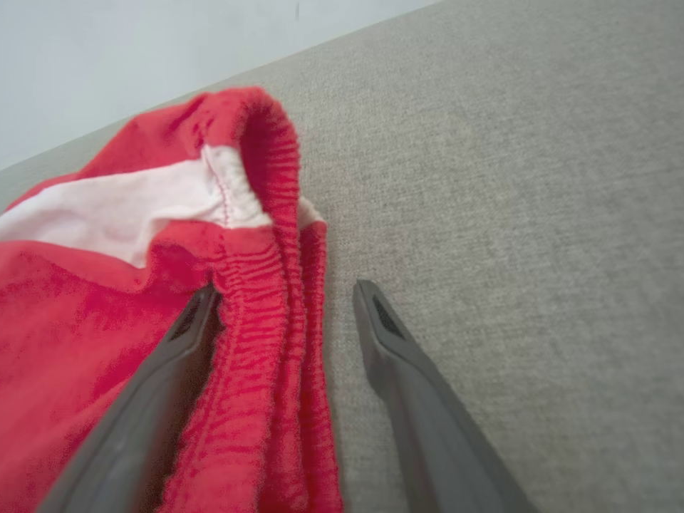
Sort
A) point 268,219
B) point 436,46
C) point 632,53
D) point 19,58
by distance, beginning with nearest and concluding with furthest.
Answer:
point 268,219 → point 632,53 → point 436,46 → point 19,58

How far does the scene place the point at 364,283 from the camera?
10.2cm

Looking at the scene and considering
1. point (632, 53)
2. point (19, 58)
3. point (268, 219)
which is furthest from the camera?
point (19, 58)

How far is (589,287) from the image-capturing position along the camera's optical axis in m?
0.089

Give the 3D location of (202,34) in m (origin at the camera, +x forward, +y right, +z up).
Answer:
(0.445, -0.178, 0.285)

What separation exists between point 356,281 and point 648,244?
72mm

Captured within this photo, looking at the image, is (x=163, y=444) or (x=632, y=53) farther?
(x=632, y=53)

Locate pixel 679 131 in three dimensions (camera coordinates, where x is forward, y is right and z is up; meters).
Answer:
(0.112, 0.099, 0.037)

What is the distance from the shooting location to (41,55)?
1.494 ft

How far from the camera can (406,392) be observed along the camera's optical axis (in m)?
0.072

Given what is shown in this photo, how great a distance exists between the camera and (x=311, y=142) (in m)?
0.162

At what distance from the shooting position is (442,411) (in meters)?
0.067

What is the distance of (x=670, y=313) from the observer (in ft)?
0.266

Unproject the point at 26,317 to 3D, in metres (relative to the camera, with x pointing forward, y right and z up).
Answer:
(0.103, -0.107, -0.020)

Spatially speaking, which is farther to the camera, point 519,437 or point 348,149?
point 348,149

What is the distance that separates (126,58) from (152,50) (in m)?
0.042

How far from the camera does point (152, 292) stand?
10.2 cm

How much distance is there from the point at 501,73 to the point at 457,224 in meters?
0.086

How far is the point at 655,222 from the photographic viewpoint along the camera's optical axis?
95mm

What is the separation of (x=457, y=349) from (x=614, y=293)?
0.124ft

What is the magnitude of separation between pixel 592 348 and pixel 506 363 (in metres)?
0.018

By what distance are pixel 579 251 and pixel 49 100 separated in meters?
0.696

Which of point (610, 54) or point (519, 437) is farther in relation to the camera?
point (610, 54)
